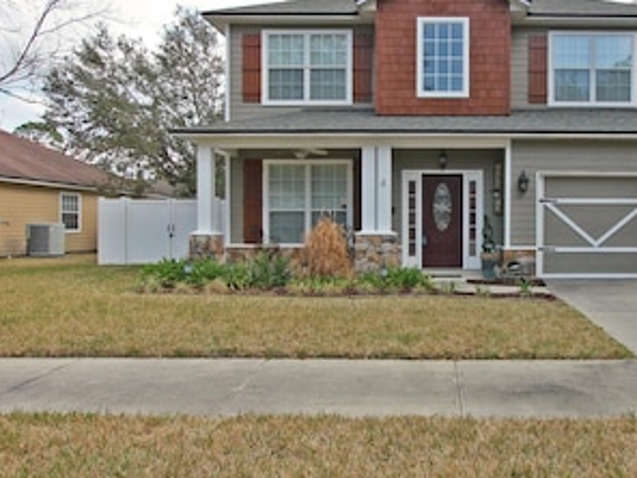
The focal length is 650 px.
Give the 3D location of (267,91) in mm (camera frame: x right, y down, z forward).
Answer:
(-1079, -3464, 15798)

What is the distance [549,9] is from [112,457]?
13.9 meters

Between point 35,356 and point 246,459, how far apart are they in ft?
13.3

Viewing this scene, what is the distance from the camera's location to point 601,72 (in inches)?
564

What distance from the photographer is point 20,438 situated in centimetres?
464

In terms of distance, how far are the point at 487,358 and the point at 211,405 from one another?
2.70 metres

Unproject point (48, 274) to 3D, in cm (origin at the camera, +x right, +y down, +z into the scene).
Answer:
(-571, 78, 1565)

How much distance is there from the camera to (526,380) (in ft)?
18.1

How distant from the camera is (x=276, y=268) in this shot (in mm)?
12004

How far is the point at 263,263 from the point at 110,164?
55.6 feet

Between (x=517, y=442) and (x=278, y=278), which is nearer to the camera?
(x=517, y=442)

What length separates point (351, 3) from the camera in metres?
15.9

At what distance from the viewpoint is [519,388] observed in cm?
527

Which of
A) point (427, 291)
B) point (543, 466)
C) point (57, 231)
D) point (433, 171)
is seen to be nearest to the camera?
point (543, 466)

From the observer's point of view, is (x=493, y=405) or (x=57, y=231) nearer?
(x=493, y=405)

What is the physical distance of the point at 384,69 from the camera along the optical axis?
1442cm

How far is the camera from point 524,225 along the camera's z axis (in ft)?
42.3

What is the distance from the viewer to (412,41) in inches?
565

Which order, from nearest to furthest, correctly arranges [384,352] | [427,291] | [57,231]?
[384,352] → [427,291] → [57,231]

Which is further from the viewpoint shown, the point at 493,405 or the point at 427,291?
the point at 427,291

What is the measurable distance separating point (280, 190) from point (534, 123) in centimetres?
593

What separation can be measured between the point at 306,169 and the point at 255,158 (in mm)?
1166

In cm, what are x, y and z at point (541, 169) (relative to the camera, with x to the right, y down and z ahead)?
(458, -146, 1272)
